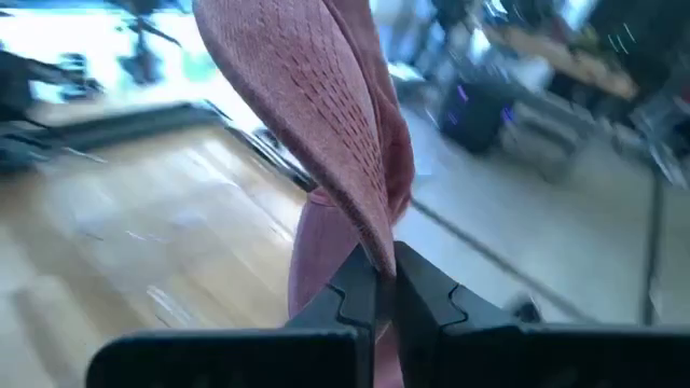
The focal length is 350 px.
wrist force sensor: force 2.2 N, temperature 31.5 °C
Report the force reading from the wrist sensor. 2.2 N
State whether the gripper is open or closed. The gripper is closed, with its fingertips pinched together.
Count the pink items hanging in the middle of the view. There is one pink item in the middle of the view.
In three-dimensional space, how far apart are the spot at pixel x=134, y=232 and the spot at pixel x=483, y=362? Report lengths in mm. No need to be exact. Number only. 547
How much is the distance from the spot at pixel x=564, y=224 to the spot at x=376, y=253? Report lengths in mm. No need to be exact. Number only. 2624
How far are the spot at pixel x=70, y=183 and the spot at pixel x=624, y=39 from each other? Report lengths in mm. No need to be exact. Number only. 3229
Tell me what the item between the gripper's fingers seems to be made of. It seems to be made of soft knitted or woven fabric.
